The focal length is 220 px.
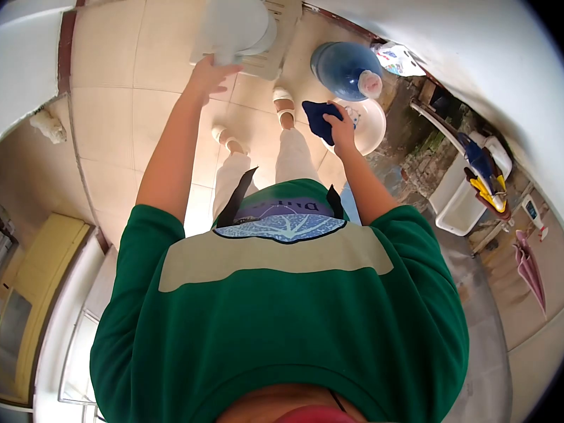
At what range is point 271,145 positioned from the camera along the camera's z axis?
110.4 centimetres

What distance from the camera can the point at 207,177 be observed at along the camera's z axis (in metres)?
1.263

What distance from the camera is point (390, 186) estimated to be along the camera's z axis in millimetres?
1364

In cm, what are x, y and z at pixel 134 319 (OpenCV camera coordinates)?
(-13.8, 10.4, 15.2)

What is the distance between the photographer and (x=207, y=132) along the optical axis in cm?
116.1

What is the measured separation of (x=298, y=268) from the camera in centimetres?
18.9

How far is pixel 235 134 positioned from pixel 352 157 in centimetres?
87.0

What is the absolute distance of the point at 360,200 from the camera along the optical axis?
1.313ft

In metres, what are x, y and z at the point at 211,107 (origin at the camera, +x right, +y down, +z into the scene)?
(-0.385, -0.585, 1.066)

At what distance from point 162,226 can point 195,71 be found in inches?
10.41

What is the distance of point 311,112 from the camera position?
1.674 ft

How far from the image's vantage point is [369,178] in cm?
39.7

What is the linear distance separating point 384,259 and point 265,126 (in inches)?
39.67

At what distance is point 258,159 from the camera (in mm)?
1154

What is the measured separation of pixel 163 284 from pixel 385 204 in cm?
38.2

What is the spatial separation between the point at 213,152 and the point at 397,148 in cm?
111.3

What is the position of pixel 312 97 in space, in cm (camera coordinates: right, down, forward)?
(15.6, -55.3, 95.0)
